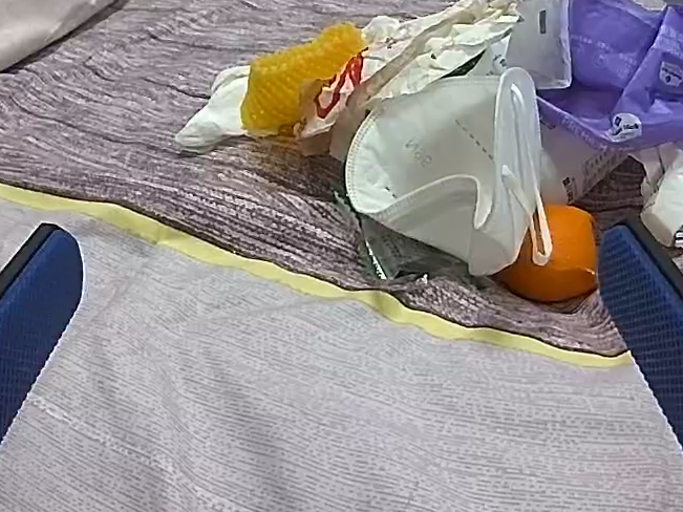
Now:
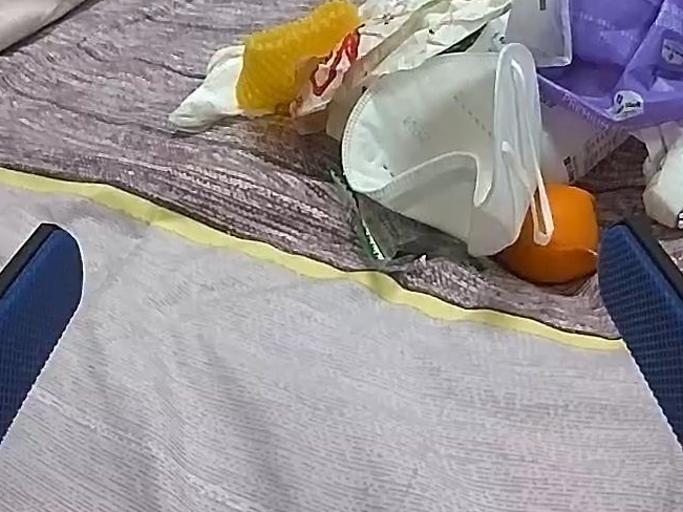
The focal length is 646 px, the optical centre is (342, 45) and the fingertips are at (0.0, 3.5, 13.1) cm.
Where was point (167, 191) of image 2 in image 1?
[173, 211]
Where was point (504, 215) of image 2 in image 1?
[504, 236]
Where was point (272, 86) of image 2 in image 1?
[276, 108]
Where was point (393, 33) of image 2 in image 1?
[396, 57]
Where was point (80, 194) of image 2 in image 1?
[88, 213]
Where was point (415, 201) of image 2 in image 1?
[418, 223]
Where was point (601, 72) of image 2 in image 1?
[600, 95]
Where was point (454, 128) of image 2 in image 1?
[456, 151]
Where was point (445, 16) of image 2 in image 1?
[447, 40]
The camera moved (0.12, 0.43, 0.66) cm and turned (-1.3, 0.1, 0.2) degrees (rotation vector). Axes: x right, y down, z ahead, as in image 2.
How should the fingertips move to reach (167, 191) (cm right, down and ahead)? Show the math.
In image 1: (173, 211)
Lens distortion: small
Without the rotation = (173, 211) rotated by (1.3, -0.1, -0.2) degrees = (173, 196)
Shift in x = 173 - 167 = 6 px, too small to triangulate
Depth ≈ 31.0 cm
Right of the camera ≈ -8.8 cm
Down from the camera ≈ 7.3 cm
From the fingertips = (right, down, depth) - fingertips = (-8.8, 7.3, 31.0) - (0.0, 3.5, 13.1) = (-8.8, 3.8, 17.9) cm
Between the fingers? no
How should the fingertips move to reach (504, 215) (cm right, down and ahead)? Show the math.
In image 1: (504, 236)
Lens distortion: small
Without the rotation = (504, 236) rotated by (1.3, -0.1, -0.2) degrees = (502, 220)
Shift in y = 220 - 215 = 5 px, too small to triangulate
Depth ≈ 26.4 cm
Right of the camera ≈ 6.9 cm
Down from the camera ≈ 7.3 cm
From the fingertips = (right, down, depth) - fingertips = (6.9, 7.3, 26.4) - (0.0, 3.5, 13.1) = (6.9, 3.8, 13.3) cm
Between the fingers? no
